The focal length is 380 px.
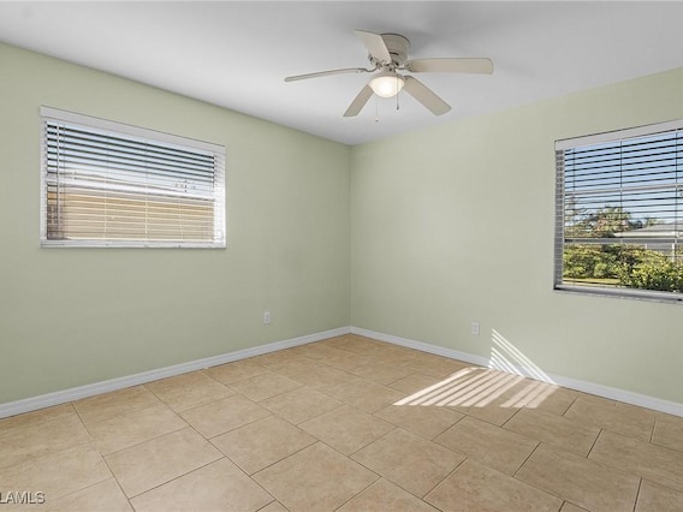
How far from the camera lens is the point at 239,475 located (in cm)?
198

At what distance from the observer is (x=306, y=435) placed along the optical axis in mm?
2382

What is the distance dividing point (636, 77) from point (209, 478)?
12.9ft

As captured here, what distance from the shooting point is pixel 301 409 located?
109 inches

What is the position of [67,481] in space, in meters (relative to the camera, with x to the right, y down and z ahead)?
(-1.37, 1.13, 1.92)

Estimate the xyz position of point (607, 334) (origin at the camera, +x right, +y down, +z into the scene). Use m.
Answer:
(2.14, 0.63, 3.01)

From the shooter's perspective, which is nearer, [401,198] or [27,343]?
[27,343]

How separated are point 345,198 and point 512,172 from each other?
6.90 ft

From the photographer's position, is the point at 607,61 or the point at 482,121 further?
the point at 482,121

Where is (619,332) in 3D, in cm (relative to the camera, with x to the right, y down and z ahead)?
(219, 60, 296)

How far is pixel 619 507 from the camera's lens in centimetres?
173

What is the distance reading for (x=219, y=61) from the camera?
9.00ft

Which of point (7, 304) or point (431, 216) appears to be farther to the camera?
point (431, 216)

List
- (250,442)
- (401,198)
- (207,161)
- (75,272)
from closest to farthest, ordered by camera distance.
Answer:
(250,442), (75,272), (207,161), (401,198)

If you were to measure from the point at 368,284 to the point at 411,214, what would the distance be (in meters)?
1.07

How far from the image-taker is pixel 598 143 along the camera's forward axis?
3061mm

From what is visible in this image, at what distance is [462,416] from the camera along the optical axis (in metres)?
2.65

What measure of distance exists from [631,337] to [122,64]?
4.36m

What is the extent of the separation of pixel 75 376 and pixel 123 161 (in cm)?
171

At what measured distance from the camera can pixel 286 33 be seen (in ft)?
7.75

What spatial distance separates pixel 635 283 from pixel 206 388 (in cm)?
354

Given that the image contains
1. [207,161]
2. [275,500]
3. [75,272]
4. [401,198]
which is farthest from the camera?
[401,198]

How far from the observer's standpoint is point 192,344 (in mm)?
3551
